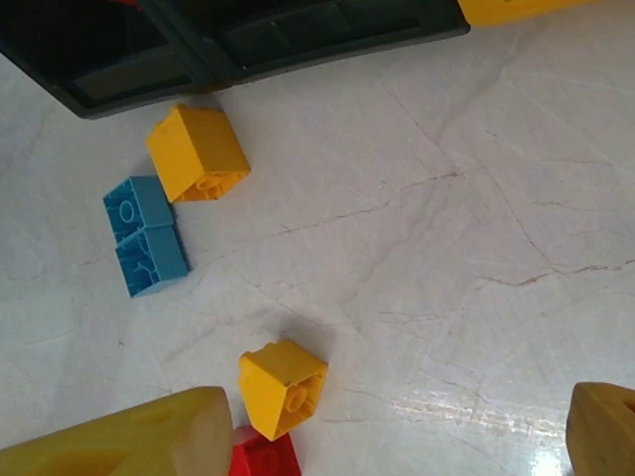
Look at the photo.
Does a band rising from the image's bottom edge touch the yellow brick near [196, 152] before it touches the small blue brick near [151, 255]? no
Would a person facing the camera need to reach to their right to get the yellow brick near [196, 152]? yes
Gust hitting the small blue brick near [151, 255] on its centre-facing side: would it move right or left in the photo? left
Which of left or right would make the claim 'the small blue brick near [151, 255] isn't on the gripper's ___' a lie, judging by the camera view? left
